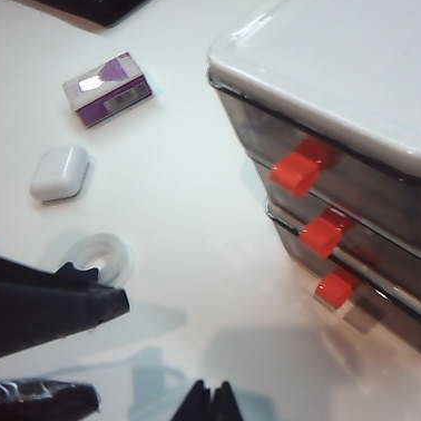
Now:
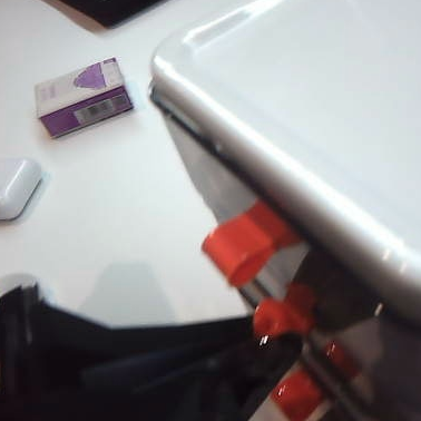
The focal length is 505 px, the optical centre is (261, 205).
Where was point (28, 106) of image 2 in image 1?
[54, 105]
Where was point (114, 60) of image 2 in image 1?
[127, 54]
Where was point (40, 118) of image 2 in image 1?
[76, 111]
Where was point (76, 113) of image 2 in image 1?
[105, 103]
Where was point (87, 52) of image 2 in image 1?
[95, 50]
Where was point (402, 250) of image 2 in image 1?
[407, 143]
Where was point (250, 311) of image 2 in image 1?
[287, 244]
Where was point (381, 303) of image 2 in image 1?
[401, 178]
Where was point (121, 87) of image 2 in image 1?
[141, 76]
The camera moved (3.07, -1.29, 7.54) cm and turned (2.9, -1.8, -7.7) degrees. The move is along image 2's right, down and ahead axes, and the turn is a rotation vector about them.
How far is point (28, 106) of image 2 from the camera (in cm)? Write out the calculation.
Same point in image 1: (54, 105)
Lens distortion: small
With the camera's turn undone = (54, 105) rotated by (-2.9, 1.8, 7.7) degrees = (87, 107)
Disparity in x = 87 - 28 = 59 px
Pixels from centre = 87 - 261 = -174 px
Depth = (focal length · move right - pixels from centre · move ahead) / disparity = (505 · 3.07 - (-174) · 7.54) / 59 = (1550.35 - (-1311.96)) / 59 = 2862.31 / 59 = 48.5 cm
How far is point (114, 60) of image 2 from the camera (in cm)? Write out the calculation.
Same point in image 1: (127, 54)
Lens distortion: small
With the camera's turn undone = (127, 54) rotated by (-2.9, 1.8, 7.7) degrees = (165, 67)
Disparity in x = 165 - 114 = 51 px
Pixels from centre = 165 - 261 = -96 px
Depth = (focal length · move right - pixels from centre · move ahead) / disparity = (505 · 3.07 - (-96) · 7.54) / 51 = (1550.35 - (-723.84)) / 51 = 2274.19 / 51 = 44.6 cm
